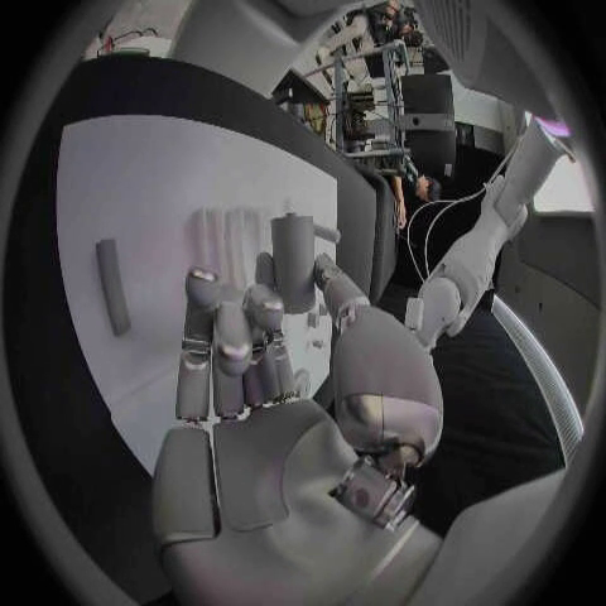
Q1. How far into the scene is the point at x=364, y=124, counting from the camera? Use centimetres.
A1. 87 centimetres.

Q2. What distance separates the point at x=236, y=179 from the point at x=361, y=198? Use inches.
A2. Close to 17 inches.

